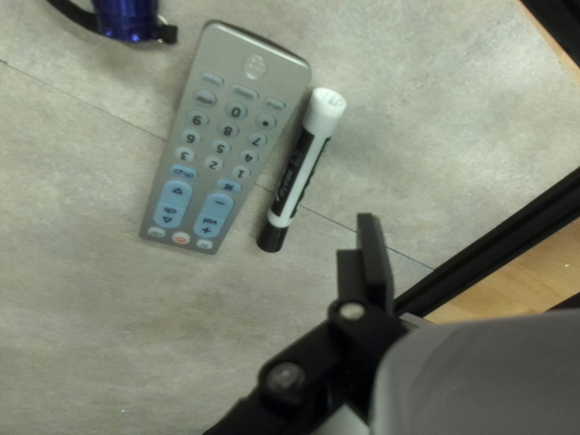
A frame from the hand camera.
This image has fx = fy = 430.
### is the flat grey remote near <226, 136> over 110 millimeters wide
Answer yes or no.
No

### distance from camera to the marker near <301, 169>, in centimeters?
About 24.3 centimeters

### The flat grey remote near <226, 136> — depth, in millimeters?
About 212 millimeters

